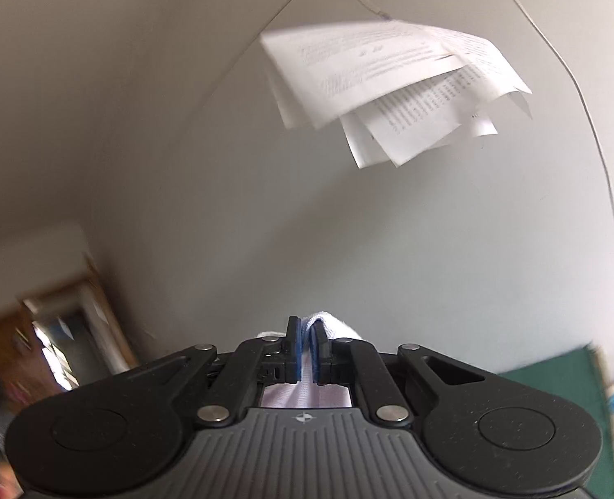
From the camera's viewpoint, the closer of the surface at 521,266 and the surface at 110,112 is the surface at 521,266.
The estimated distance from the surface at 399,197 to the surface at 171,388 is 62.6 cm.
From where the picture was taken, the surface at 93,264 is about 216.3 cm away.
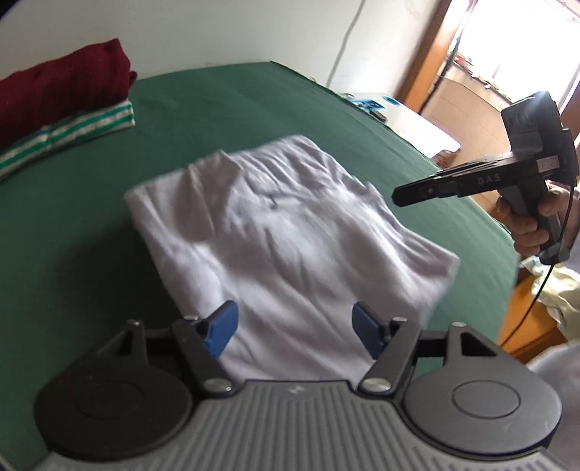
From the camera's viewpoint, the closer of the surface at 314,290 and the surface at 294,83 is the surface at 314,290.
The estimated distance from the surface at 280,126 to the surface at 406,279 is 29.5 cm.
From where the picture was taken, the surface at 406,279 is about 20.3 cm away.
